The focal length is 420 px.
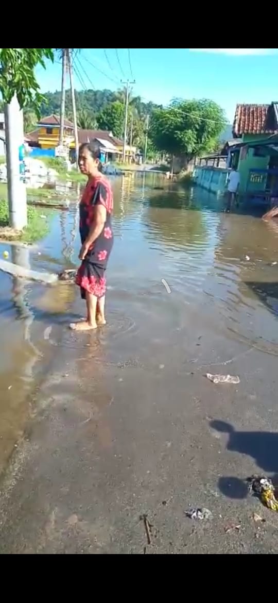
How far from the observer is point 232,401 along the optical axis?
11.2 ft

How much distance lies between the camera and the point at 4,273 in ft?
21.5

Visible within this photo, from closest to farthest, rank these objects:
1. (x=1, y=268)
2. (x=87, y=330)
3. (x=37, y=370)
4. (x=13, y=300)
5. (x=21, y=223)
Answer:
1. (x=37, y=370)
2. (x=87, y=330)
3. (x=13, y=300)
4. (x=1, y=268)
5. (x=21, y=223)

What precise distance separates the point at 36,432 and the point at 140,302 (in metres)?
3.00

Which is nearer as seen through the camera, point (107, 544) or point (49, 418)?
point (107, 544)

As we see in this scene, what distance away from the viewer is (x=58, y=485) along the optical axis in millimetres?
2420

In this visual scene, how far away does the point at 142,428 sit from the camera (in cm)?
301

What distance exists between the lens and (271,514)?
2.30m

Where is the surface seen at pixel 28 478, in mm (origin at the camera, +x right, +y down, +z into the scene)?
(-647, 1035, 2463)

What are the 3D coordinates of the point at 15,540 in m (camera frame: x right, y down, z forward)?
(-0.60, 1.16, 2.05)

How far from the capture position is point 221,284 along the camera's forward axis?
22.7 ft

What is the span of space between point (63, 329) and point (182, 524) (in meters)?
2.77

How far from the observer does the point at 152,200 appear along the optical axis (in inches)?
787

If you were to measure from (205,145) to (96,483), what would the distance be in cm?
4824

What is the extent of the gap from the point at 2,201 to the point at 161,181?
90.0 ft

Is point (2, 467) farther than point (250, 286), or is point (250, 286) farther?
point (250, 286)

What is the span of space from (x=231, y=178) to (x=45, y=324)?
19107 millimetres

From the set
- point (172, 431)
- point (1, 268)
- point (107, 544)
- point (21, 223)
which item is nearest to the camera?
point (107, 544)

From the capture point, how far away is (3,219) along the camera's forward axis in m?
10.0

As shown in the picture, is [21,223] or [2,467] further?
[21,223]

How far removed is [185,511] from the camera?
2.29 m

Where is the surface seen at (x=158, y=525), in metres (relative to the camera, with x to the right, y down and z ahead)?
(0.10, 1.16, 2.18)

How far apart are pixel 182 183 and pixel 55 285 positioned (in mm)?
32761
